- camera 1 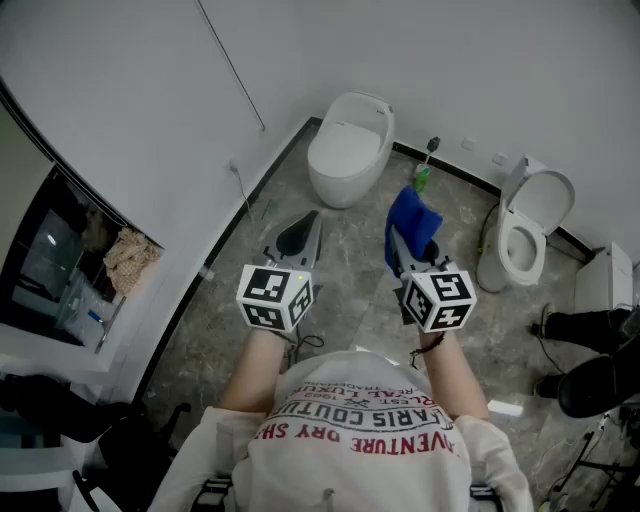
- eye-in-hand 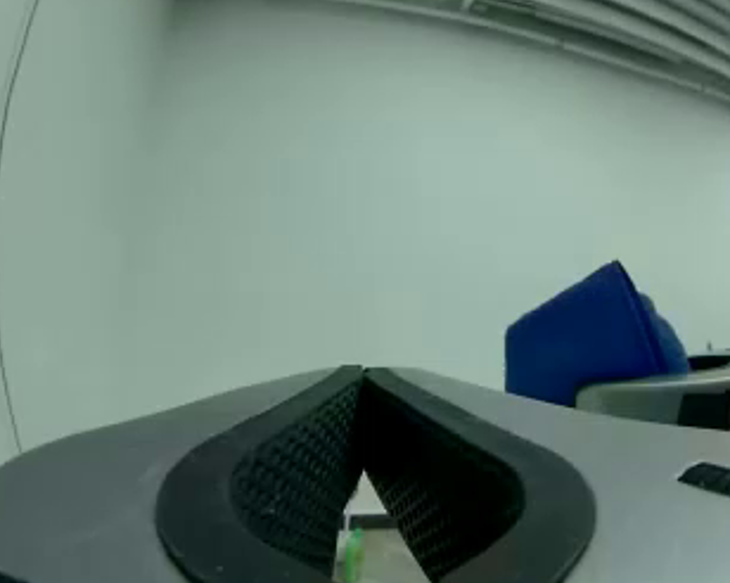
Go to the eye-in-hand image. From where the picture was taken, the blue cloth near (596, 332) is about 0.6 feet away.
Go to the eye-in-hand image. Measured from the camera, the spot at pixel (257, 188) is 4.9 feet away.
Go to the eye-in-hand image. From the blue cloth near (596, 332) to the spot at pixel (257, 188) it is 5.0 feet.
